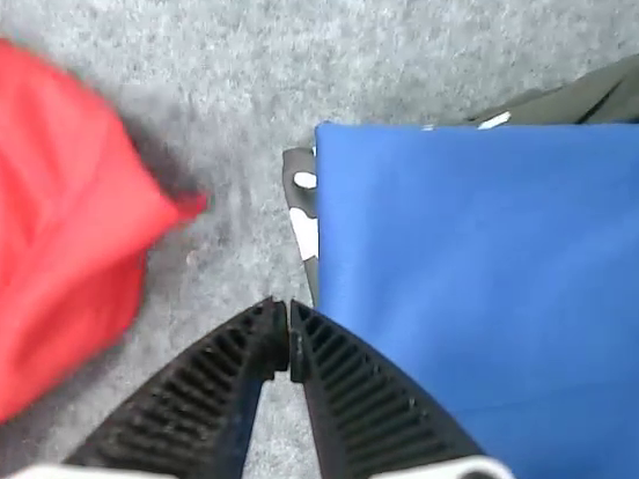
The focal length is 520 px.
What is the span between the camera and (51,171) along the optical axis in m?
0.211

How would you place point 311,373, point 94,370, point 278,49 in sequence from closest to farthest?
point 311,373, point 278,49, point 94,370

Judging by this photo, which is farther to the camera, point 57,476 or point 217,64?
point 217,64

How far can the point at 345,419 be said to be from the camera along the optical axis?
93 millimetres

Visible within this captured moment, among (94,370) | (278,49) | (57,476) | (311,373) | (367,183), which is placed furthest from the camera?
(94,370)

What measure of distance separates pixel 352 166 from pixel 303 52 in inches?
2.37

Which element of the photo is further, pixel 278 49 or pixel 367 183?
pixel 278 49

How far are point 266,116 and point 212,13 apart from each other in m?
0.046

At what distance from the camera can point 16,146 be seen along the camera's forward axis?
20.8 centimetres

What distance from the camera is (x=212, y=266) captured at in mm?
238

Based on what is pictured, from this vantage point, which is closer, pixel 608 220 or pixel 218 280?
pixel 608 220

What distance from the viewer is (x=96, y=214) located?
19.6cm

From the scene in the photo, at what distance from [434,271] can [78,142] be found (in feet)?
0.484

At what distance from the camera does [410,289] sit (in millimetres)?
203

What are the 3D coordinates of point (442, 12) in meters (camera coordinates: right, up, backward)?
(0.050, 0.093, -0.216)

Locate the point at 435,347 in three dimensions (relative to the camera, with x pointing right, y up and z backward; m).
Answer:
(0.046, -0.043, -0.206)

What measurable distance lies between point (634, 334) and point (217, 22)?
0.208 m

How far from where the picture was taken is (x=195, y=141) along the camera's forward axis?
0.743 feet

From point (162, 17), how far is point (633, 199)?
196 millimetres

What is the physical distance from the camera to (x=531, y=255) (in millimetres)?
201

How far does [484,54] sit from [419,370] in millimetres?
132

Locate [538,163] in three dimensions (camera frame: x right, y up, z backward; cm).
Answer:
(7.9, 2.7, -19.1)

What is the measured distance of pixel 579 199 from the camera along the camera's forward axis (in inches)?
7.70
